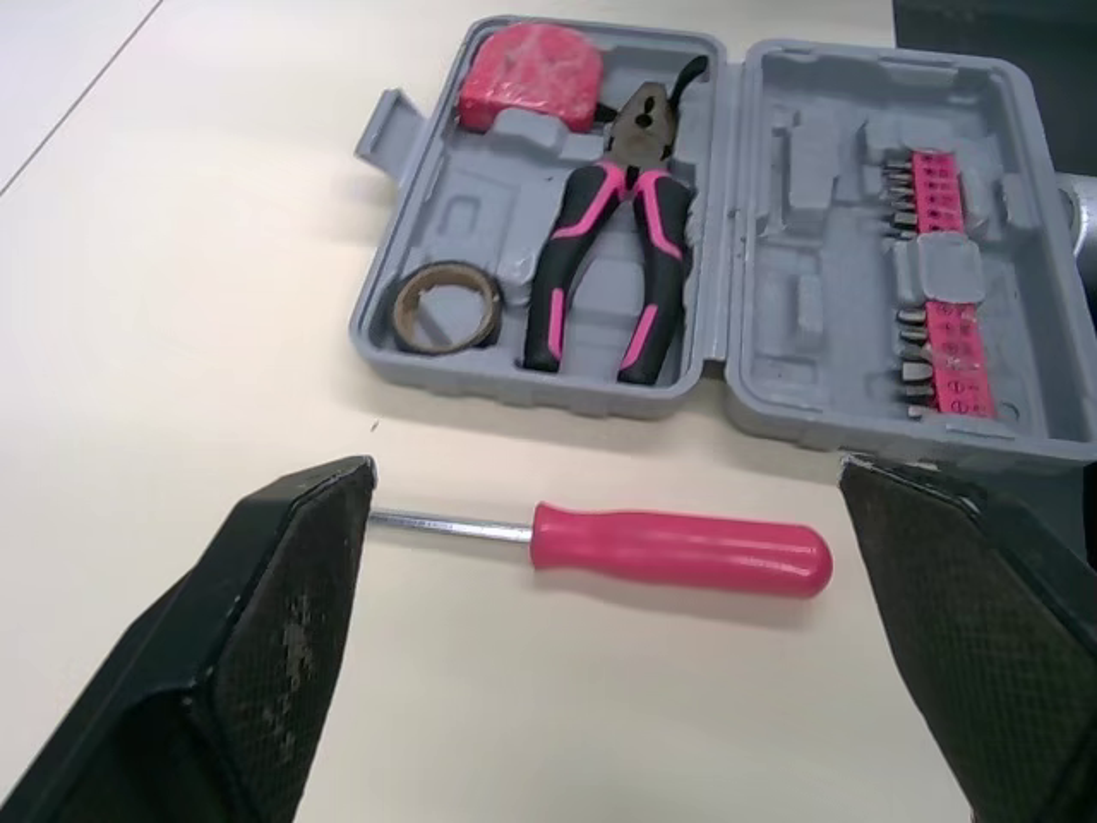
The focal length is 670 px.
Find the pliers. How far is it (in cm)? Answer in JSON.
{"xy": [629, 170], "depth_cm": 27.0}
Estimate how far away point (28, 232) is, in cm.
28.1
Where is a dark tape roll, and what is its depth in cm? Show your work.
Location: (448, 273)
Edge pixels: (391, 307), (501, 307)
Size in the image = 501 - 391 = 110 px
Real size ~ 4.0 cm
Depth = focal length * real size / size in the image = 670 * 4.0 / 110 = 24.4 cm
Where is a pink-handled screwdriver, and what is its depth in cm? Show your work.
Location: (645, 547)
Edge pixels: (598, 574), (604, 512)
Size in the image = sqrt((604 - 598)**2 + (574 - 512)**2) = 62 px
Real size ~ 1.8 cm
Depth = focal length * real size / size in the image = 670 * 1.8 / 62 = 19.5 cm
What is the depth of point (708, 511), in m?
0.214
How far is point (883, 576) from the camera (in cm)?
8.9
